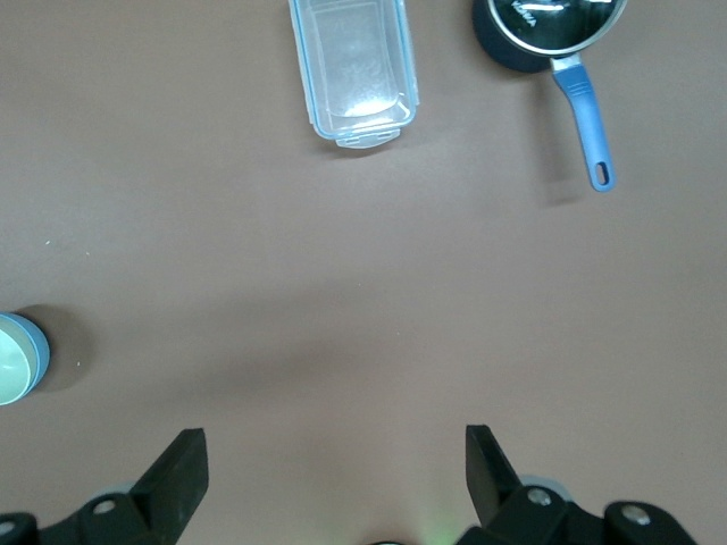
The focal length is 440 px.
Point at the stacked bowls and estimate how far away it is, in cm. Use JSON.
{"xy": [17, 358], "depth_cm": 59.0}
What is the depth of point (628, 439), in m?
0.685
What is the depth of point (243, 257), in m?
0.642
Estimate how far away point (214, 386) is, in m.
0.669
